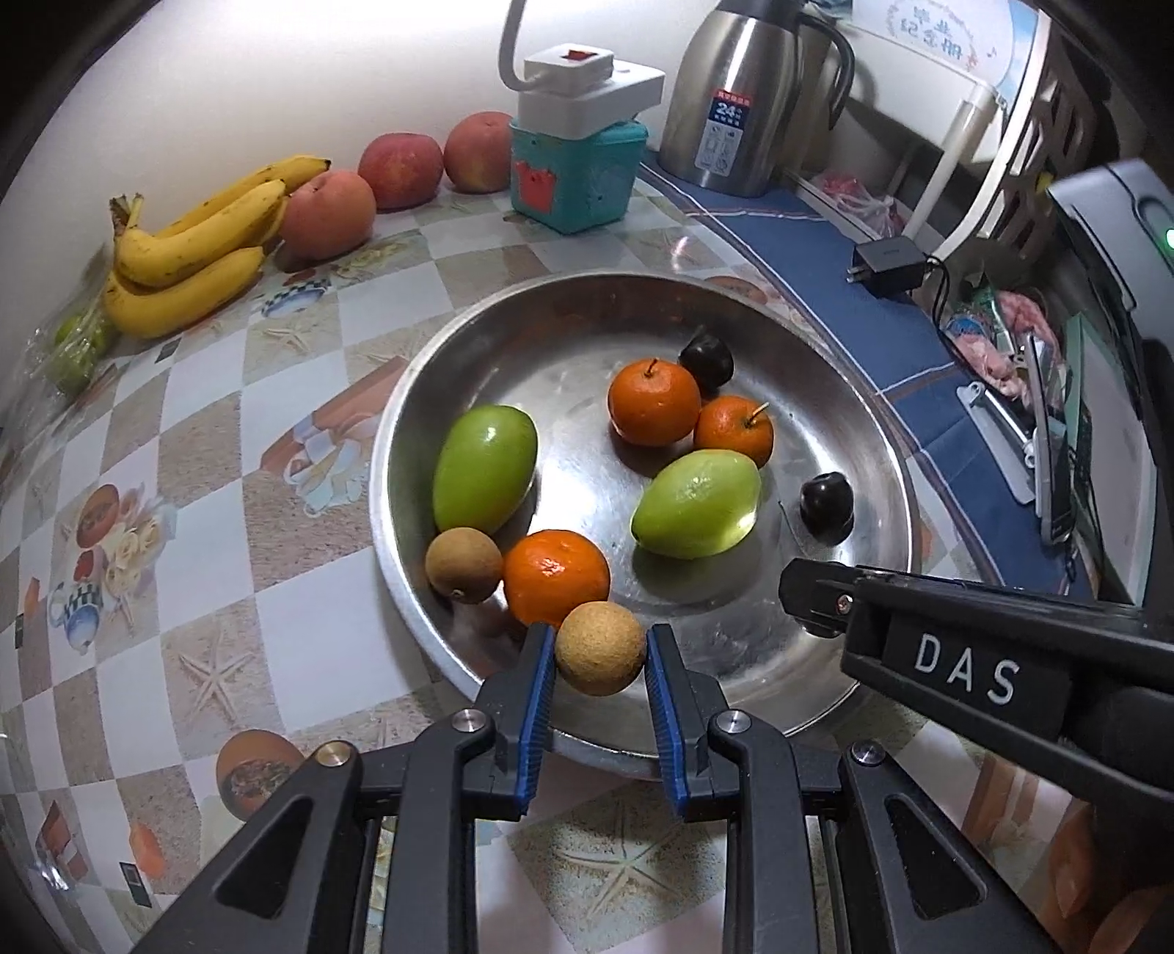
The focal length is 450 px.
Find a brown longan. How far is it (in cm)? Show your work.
Pixel: (463, 564)
Edges: (429, 548), (500, 584)
Apparent span = √((500 − 429)² + (584 − 548)²) = 80 px
Actual span ≈ 2.6 cm
Distance from the camera = focal length × actual span ÷ apparent span = 450 × 2.6 ÷ 80 = 14.6 cm
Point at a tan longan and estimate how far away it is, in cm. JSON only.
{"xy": [600, 646], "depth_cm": 10.8}
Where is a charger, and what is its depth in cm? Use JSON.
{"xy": [892, 260], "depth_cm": 28.8}
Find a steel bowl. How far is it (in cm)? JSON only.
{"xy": [872, 433], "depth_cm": 19.4}
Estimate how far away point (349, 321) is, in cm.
21.9
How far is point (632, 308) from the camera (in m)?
0.22
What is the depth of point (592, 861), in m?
0.13
